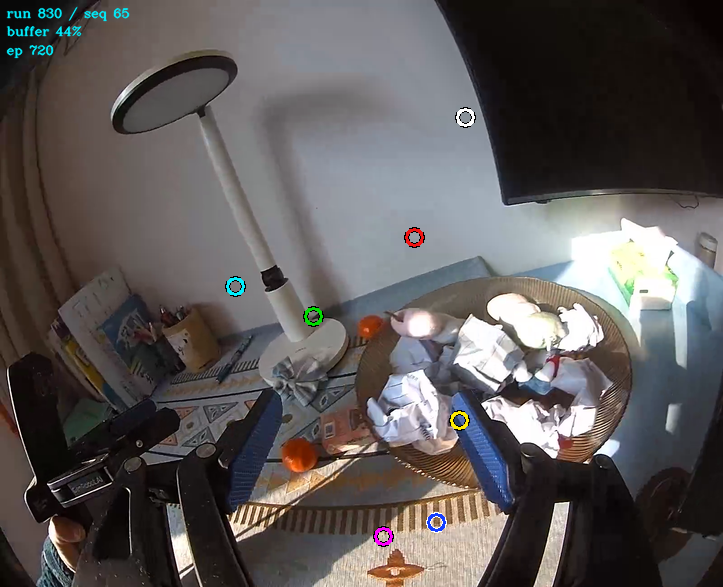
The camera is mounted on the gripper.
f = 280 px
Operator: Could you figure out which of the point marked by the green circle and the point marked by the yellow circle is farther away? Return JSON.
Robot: {"answer": "point marked by the green circle"}
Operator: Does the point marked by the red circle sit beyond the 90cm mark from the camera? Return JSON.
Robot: {"answer": false}
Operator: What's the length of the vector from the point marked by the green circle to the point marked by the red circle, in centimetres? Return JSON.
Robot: {"answer_cm": 23.9}
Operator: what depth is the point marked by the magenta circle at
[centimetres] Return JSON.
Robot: {"answer_cm": 18.8}
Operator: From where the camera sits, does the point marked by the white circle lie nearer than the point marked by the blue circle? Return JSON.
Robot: {"answer": false}
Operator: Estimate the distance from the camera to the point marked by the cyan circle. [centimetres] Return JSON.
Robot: {"answer_cm": 51.3}
